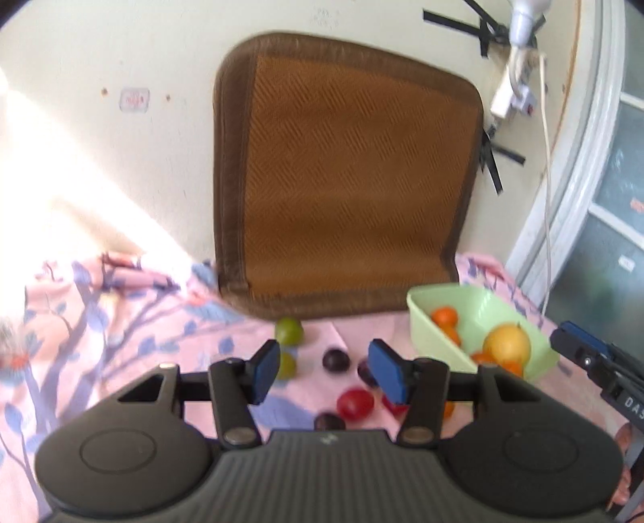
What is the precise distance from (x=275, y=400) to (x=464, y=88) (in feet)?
1.491

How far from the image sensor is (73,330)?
0.721ft

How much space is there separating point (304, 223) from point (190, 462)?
1.123 ft

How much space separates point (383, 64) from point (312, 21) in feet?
0.327

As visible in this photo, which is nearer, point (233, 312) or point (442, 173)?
point (233, 312)

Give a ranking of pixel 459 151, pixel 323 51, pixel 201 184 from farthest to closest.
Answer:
pixel 459 151 → pixel 201 184 → pixel 323 51

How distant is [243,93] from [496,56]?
0.404 metres

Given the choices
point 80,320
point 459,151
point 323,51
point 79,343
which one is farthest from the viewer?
point 459,151

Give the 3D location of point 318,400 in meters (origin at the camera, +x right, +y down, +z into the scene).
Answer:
(-0.009, 0.105, 0.243)

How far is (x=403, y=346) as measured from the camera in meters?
0.331

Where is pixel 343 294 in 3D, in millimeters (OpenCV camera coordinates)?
(19, 23, 386)

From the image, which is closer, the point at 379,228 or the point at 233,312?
the point at 233,312

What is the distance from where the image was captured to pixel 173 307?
30.3cm

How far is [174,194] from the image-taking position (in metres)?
0.308

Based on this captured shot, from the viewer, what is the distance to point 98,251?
0.294 metres

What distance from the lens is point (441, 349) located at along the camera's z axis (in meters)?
0.282

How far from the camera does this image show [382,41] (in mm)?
280

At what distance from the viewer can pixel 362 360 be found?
272 mm

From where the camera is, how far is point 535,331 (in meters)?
0.327

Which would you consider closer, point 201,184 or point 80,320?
point 80,320

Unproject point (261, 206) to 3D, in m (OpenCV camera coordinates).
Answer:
(-0.080, -0.083, 0.343)

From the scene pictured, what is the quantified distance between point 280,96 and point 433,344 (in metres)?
0.309

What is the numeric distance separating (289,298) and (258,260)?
67 mm
